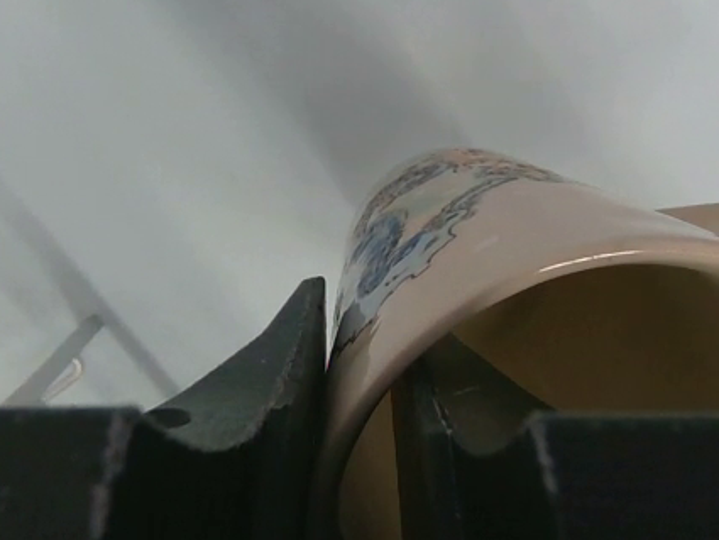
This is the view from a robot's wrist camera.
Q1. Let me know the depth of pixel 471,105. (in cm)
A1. Approximately 26.0 centimetres.

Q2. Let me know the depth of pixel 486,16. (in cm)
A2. Approximately 24.9 centimetres.

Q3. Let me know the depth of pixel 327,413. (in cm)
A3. Approximately 10.0 centimetres.

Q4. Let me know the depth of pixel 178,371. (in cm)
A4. Approximately 30.0 centimetres.

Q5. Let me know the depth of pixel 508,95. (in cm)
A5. Approximately 25.9 centimetres.

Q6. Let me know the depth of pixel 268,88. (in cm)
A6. Approximately 25.9 centimetres.

